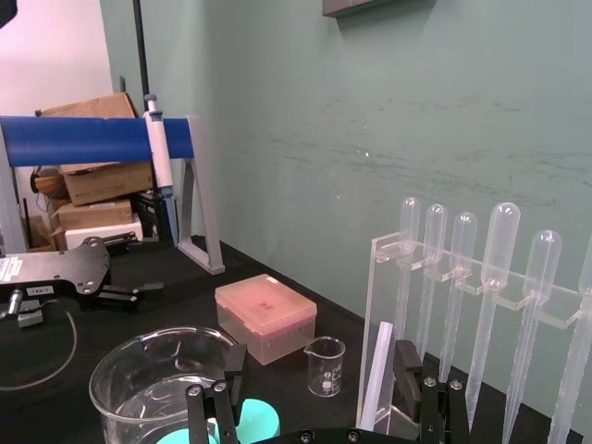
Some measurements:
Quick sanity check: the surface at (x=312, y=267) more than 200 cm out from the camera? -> no
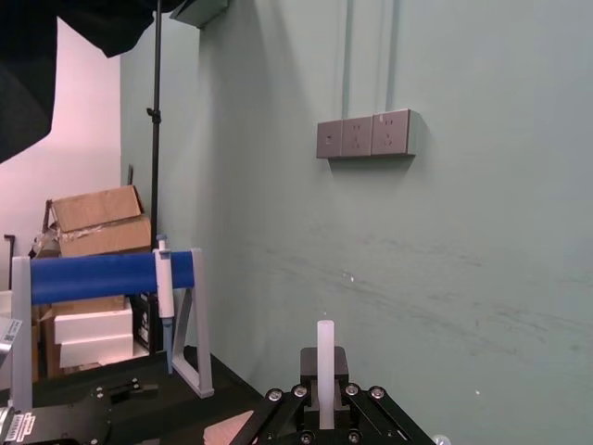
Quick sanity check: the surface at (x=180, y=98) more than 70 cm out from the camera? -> yes
